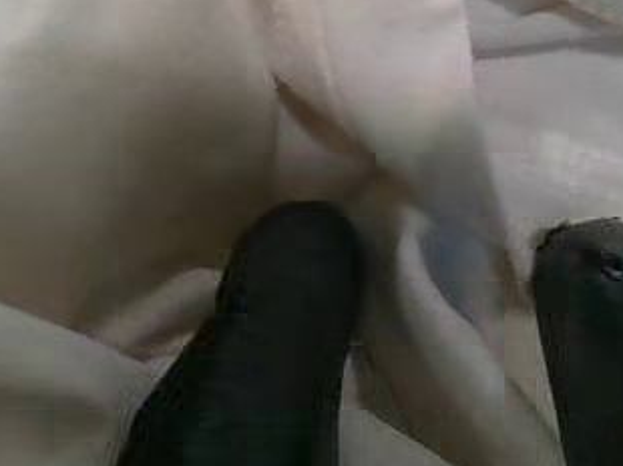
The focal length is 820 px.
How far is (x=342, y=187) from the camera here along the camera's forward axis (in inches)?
3.98

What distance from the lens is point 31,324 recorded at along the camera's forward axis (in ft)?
0.257

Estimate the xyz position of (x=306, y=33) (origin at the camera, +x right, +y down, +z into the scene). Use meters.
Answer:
(0.000, -0.021, 0.088)

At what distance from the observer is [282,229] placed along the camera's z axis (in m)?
0.092

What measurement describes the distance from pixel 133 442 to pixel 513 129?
0.191ft

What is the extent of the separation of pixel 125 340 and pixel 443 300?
37mm

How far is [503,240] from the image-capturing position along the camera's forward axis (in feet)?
0.320

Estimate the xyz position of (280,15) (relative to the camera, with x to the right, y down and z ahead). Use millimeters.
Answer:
(-3, -24, 88)

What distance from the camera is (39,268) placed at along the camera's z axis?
86 millimetres

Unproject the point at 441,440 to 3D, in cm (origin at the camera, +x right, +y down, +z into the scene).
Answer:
(1.5, 2.5, 9.7)

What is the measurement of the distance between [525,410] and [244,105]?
4.7 centimetres

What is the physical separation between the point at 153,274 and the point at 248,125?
0.021 metres

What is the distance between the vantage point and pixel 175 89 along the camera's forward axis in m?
0.086

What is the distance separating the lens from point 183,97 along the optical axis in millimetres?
87

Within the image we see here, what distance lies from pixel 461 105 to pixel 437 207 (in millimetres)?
14

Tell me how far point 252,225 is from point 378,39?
2.7 cm

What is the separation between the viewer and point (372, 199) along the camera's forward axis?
0.101 meters

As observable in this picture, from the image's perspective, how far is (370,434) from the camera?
0.091 metres
